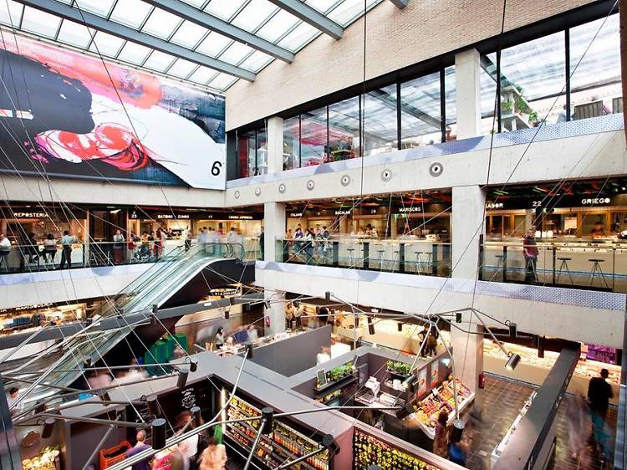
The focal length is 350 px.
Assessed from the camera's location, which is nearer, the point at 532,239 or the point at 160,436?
the point at 160,436

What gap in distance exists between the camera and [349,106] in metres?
14.3

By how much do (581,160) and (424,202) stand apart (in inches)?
280

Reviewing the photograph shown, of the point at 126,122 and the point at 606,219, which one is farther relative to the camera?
the point at 126,122

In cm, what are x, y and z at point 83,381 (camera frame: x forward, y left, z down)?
(993, 654, 416)

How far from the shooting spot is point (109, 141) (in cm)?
1554

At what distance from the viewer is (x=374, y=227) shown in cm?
1856

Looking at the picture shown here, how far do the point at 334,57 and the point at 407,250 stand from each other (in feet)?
27.4

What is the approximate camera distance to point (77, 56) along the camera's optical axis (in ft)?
48.5

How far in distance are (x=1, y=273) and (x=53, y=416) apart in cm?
1358

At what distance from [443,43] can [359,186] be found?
5.20 meters

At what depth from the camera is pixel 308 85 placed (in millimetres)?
15016

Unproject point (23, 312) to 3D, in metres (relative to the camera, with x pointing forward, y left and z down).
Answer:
(13.52, 11.20, 2.99)

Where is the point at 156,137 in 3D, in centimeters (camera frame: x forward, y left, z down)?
(1686, 755, -469)

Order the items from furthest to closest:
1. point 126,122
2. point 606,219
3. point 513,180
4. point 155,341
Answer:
point 126,122, point 155,341, point 606,219, point 513,180

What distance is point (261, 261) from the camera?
16.6m

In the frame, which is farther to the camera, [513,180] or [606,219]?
[606,219]

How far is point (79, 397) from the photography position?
7.93 metres

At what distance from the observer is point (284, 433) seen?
6.31 m

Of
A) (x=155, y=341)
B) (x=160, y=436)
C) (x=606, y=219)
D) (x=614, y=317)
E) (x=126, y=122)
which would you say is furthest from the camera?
(x=126, y=122)

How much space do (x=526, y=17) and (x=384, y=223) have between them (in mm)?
10527

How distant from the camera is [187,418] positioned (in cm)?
744

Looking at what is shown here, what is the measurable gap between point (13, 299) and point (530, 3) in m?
18.3
